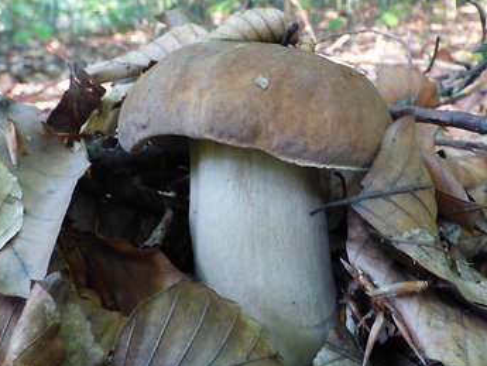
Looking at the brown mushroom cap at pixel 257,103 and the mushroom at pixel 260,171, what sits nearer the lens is the brown mushroom cap.
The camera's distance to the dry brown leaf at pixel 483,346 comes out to 16.2 cm.
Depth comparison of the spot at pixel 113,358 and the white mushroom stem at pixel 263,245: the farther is the white mushroom stem at pixel 263,245.
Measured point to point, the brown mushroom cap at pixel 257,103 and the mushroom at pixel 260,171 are 3.2 cm apart.
